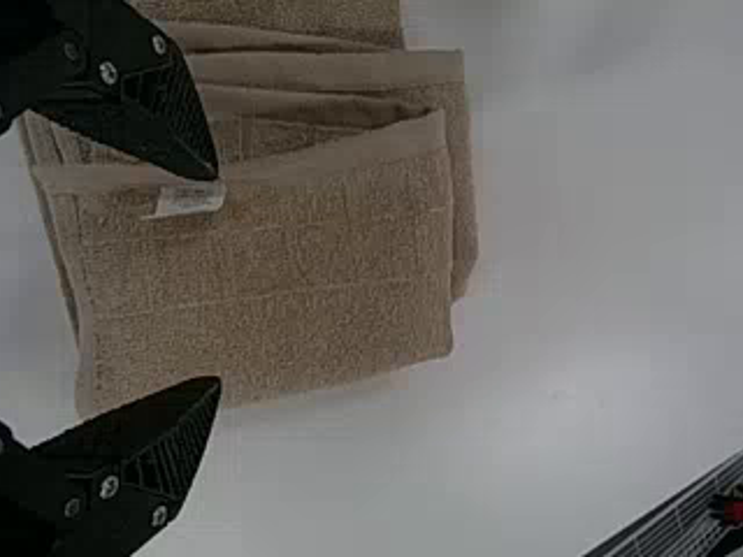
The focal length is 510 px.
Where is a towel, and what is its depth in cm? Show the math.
Location: (291, 268)
Opposite edges: (45, 214), (469, 180)
Apparent size = √((469 - 45)² + (214 - 180)²) = 425 px
Physical size ≈ 19.8 cm
Depth = focal length × physical size / apparent size = 510 × 19.8 / 425 = 23.8 cm
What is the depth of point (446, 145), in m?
0.262
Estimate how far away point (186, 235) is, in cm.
22.7
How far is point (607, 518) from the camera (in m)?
0.374
